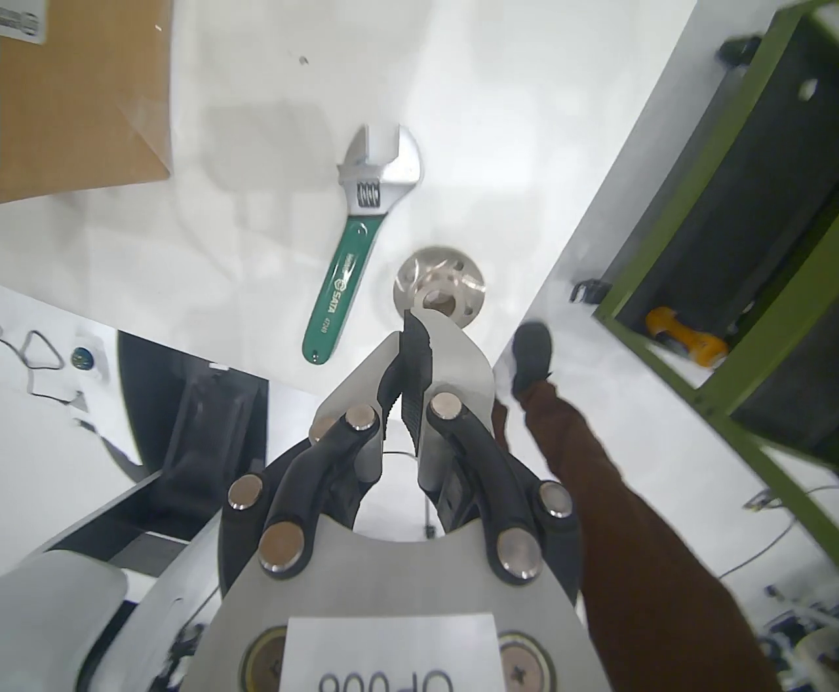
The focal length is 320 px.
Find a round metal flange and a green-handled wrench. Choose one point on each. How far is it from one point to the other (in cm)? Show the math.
Round metal flange: pixel (439, 289), depth: about 17.8 cm
Green-handled wrench: pixel (358, 242), depth: about 18.2 cm
Offset in the image plane: about 5.4 cm
Depth offset = 18.2 - 17.8 = 0.4 cm
Straight-line distance = sqrt(offset in the image plane^2 + depth offset^2) = sqrt(5.4^2 + 0.4^2) = 5.4 cm
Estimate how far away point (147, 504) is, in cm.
68.1
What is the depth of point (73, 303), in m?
0.23
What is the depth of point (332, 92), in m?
0.15
